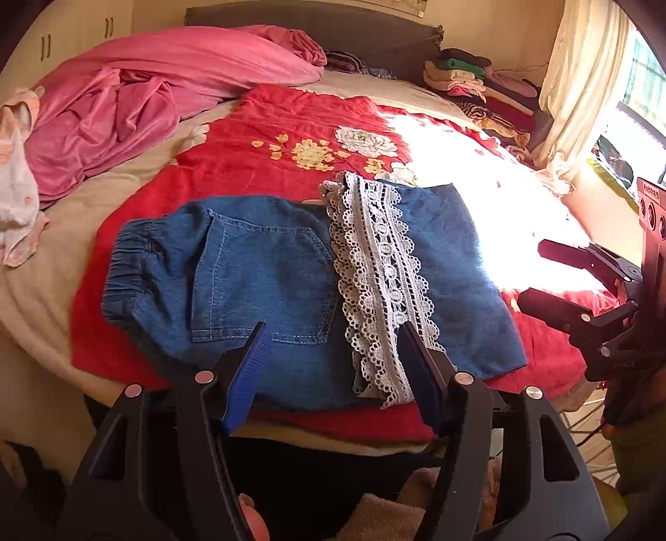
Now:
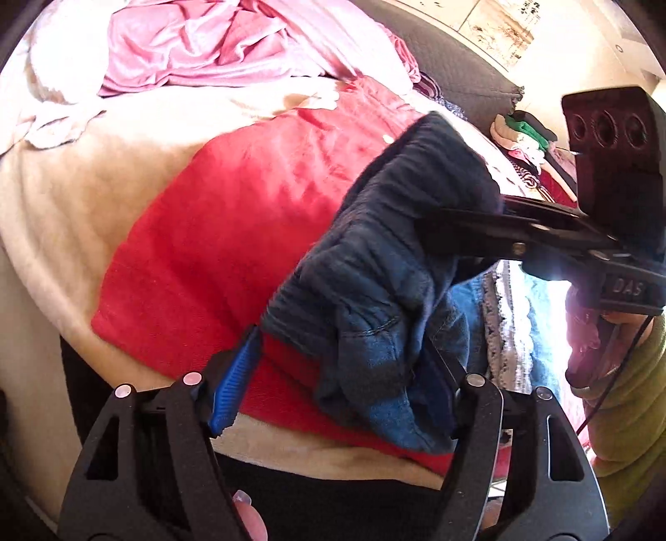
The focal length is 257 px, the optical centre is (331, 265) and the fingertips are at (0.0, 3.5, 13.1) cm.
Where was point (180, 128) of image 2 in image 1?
[92, 217]
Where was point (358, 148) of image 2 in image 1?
[224, 167]
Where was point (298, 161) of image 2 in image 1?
[166, 207]
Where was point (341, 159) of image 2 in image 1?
[208, 185]
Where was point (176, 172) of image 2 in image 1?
[91, 253]
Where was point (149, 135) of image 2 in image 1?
[74, 231]
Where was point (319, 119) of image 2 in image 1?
[191, 158]
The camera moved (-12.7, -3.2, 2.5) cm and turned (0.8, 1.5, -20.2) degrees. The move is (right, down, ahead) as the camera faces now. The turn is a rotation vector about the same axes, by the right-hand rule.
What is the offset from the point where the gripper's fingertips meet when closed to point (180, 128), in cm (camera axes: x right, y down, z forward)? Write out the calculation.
In image 1: (92, 217)
Lens distortion: too large to triangulate
Depth by eye ~ 18.8 cm
Right of the camera ~ -14.5 cm
Down from the camera ~ -13.1 cm
From the fingertips = (right, down, depth) - fingertips = (-14.5, -13.1, 18.8) - (0.0, 3.5, 13.1) = (-14.5, -16.6, 5.7) cm
Is that point where the fingertips would close? no
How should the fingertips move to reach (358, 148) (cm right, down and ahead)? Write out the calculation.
In image 1: (224, 167)
Lens distortion: too large to triangulate
Depth by eye ~ 27.5 cm
Right of the camera ~ 3.0 cm
Down from the camera ~ -13.5 cm
From the fingertips = (right, down, depth) - fingertips = (3.0, -13.5, 27.5) - (0.0, 3.5, 13.1) = (3.0, -17.0, 14.4) cm
Is that point where the fingertips would close? no
